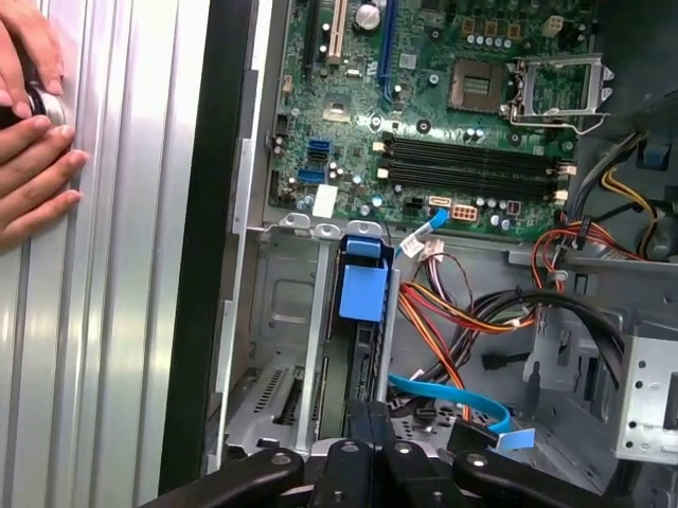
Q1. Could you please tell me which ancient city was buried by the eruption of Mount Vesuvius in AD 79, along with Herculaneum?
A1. Pompeii

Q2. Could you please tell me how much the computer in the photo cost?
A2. I can't tell from the photo.

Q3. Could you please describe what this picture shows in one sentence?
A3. A black gripper reaches into an open desktop computer case with a green circuit board, colourful cables and metal brackets, while a person's hand rests on a ridged metal surface at the left.

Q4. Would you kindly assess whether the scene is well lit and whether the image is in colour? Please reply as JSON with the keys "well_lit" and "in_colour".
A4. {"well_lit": true, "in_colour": true}

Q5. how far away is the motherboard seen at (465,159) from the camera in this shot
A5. approx. 33.5 centimeters

